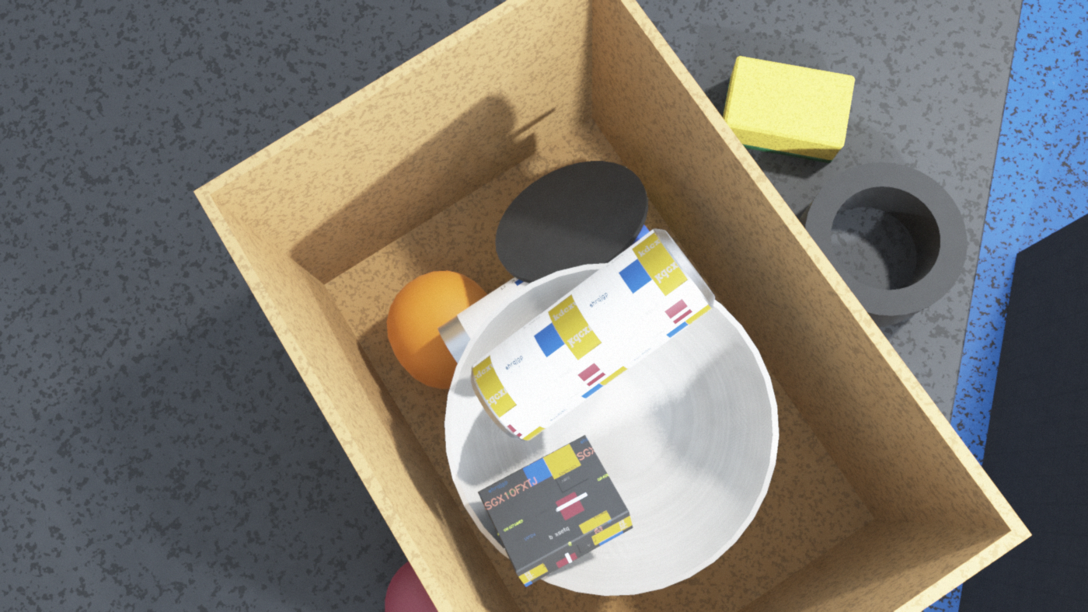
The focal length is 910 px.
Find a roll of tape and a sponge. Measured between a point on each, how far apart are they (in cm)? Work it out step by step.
Roll of tape: at (918, 217), depth ~ 66.8 cm
Sponge: at (788, 109), depth ~ 68.0 cm
Gap across the image ~ 12.4 cm
Depth gap = 68.0 - 66.8 = 1.2 cm
Distance = sqrt(gap across the image**2 + depth gap**2) = sqrt(12.4**2 + 1.2**2) = 12.5 cm
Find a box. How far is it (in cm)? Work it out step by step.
Location: (556, 510)
Edges: (500, 539), (610, 479)
Size in pixels = sqrt((610 - 500)**2 + (539 - 479)**2) = 125 px
Real size ~ 6.8 cm
Distance = focal length * real size / size in pixels = 910 * 6.8 / 125 = 49.5 cm
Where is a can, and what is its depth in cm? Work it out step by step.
Location: (591, 336)
Edges: (488, 414), (690, 262)
Size in pixels = sqrt((690 - 488)**2 + (414 - 262)**2) = 253 px
Real size ~ 13.4 cm
Distance = focal length * real size / size in pixels = 910 * 13.4 / 253 = 48.2 cm
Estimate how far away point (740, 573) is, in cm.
64.8
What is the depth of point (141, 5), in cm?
76.6
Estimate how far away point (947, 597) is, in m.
1.43
